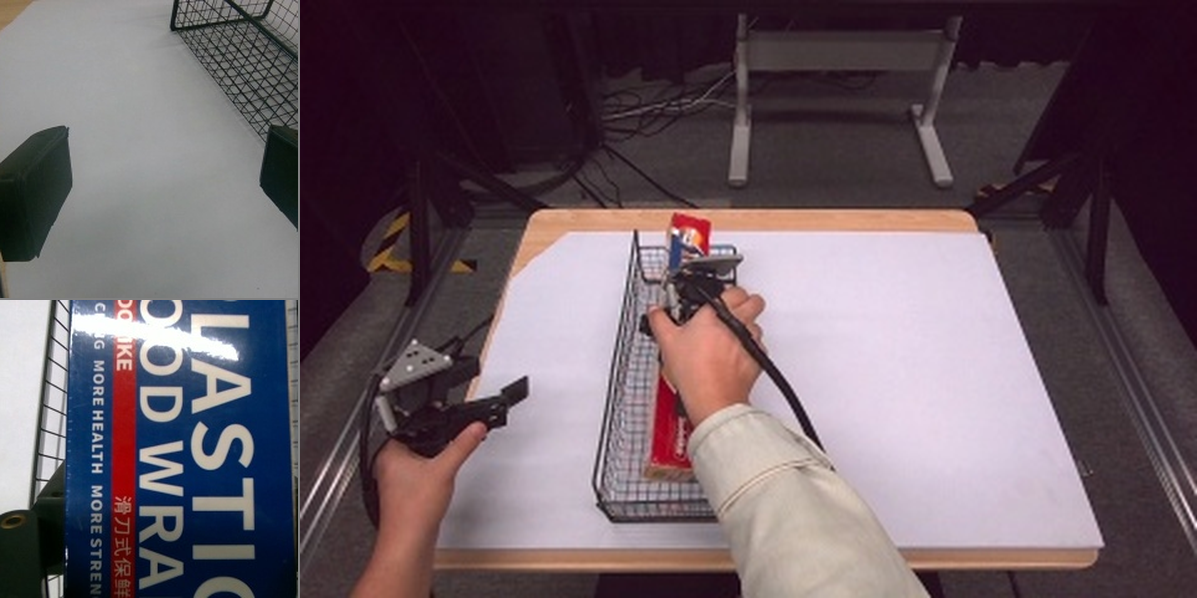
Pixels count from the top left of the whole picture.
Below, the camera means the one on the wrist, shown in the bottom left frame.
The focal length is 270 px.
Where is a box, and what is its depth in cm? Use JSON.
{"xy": [177, 424], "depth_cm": 5.6}
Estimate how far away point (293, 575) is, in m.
0.06
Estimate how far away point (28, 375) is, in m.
0.25
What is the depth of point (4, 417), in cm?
24.9
